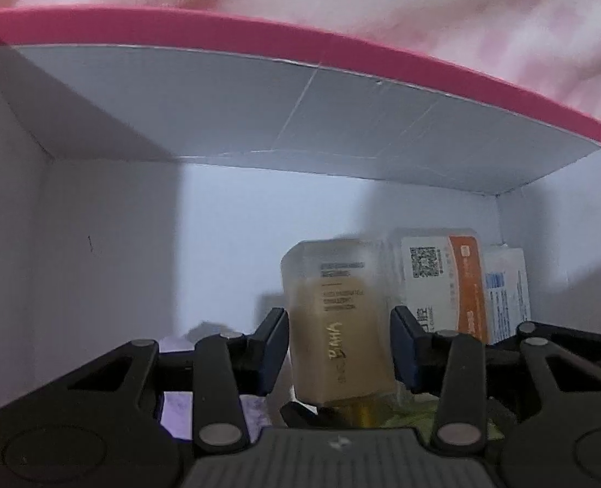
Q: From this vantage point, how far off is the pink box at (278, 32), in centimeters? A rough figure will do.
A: Roughly 11 cm
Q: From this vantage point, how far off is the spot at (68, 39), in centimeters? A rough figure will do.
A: Roughly 10 cm
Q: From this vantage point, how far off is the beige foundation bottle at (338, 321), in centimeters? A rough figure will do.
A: Roughly 14 cm
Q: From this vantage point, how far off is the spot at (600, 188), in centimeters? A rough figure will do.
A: Roughly 17 cm
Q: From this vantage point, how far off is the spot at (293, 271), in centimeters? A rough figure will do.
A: Roughly 15 cm
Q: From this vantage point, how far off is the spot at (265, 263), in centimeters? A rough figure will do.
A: Roughly 20 cm
